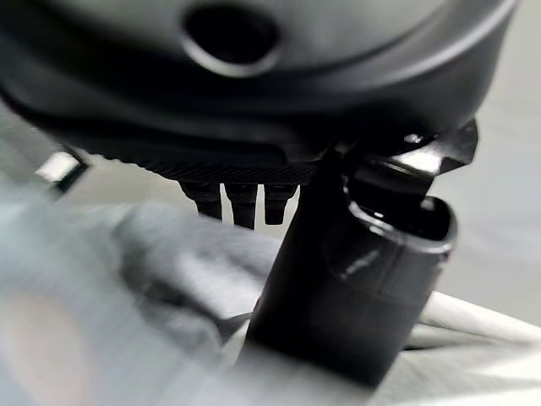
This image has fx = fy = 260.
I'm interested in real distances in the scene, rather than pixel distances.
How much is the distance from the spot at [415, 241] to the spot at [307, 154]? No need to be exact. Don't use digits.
three centimetres
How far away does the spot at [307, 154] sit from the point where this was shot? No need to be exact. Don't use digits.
seven centimetres
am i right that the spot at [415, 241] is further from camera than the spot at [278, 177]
no
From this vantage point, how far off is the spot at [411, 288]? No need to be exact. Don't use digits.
seven centimetres
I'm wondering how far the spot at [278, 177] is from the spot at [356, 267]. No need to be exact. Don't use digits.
four centimetres
